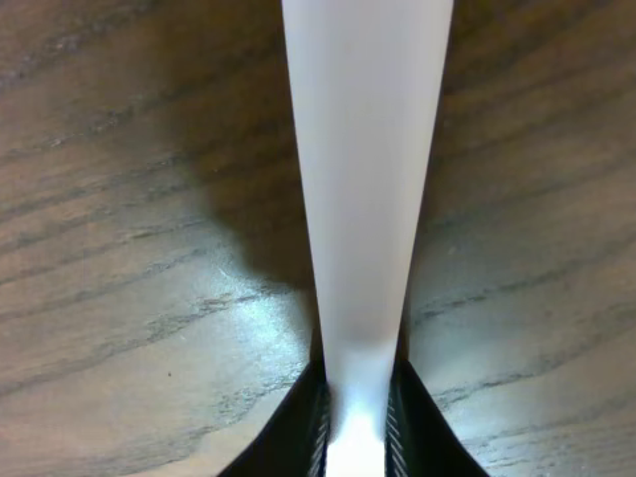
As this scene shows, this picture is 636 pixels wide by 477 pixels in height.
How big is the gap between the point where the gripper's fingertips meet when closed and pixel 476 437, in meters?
0.036

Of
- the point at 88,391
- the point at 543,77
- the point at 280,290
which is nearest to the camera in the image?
the point at 543,77

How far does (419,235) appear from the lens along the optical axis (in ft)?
0.250

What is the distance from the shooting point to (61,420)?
0.375ft

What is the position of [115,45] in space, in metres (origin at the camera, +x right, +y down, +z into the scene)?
(-0.029, -0.028, 0.065)

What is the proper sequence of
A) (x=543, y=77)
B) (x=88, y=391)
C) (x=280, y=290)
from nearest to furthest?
(x=543, y=77) < (x=280, y=290) < (x=88, y=391)

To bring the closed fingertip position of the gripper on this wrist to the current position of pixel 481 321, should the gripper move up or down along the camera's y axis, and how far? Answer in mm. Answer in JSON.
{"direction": "up", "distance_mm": 18}

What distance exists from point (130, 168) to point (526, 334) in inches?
3.22

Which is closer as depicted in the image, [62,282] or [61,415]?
[62,282]

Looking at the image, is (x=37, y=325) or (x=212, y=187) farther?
(x=37, y=325)

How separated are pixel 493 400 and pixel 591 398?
22 mm

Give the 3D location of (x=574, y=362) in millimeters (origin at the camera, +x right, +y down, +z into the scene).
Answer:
(56, 27, 88)

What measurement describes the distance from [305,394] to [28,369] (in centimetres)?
6.9

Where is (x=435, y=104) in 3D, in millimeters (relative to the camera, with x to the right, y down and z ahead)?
(18, -21, 64)

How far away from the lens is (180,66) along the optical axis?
0.066 m

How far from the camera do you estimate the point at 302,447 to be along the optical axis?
0.210 ft

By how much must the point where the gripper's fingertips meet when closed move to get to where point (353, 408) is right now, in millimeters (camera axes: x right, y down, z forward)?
(0, 4, 3)

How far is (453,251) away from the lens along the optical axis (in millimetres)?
77

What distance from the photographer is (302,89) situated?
65mm

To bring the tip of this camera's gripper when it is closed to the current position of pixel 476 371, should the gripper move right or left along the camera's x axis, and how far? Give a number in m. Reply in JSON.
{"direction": "right", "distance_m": 0.027}

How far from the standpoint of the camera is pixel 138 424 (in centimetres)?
11.3

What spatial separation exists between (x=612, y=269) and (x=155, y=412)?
107mm

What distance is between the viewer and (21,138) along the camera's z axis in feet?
0.245

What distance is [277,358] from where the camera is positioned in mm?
96

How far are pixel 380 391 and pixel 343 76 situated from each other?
67 millimetres

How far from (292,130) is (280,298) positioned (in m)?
0.034
